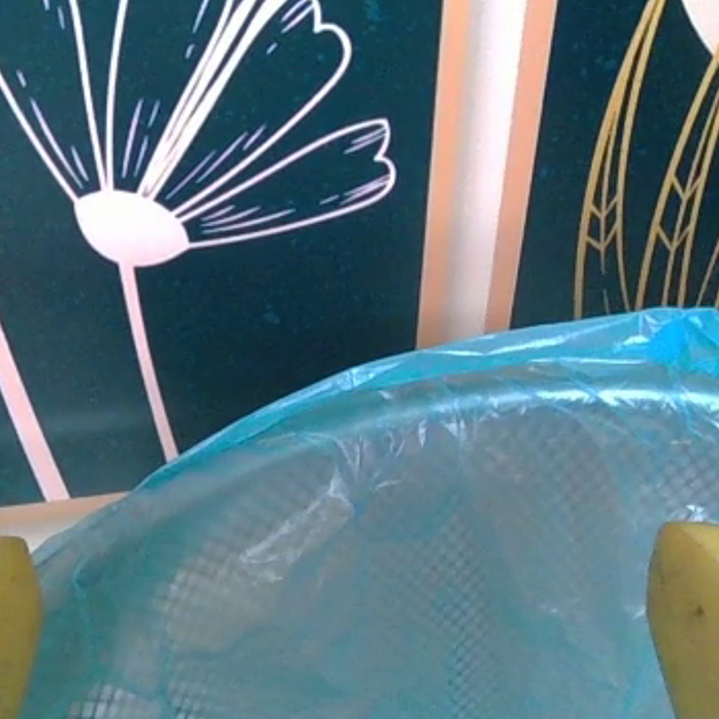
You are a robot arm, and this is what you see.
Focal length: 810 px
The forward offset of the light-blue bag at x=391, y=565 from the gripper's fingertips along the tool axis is 4.4 cm.
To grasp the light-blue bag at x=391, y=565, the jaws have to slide right.
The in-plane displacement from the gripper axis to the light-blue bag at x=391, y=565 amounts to 1.1 cm right and 4.4 cm down.
